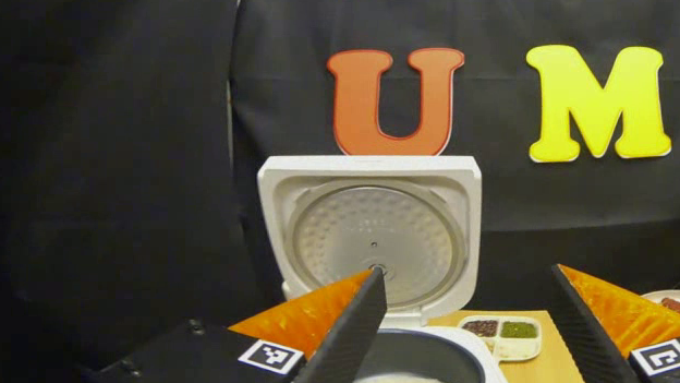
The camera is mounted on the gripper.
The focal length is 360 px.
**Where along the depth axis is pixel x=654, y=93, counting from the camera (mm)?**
About 524 mm from the camera.

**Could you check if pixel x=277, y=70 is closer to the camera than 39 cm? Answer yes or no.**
no

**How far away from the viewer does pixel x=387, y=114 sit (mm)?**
About 783 mm from the camera.

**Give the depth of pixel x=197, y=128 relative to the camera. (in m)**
Somewhere near 0.784 m.

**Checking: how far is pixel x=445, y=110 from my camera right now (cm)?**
73.5 cm or so.

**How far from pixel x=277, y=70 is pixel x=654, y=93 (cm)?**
That's roughly 94.5 cm.

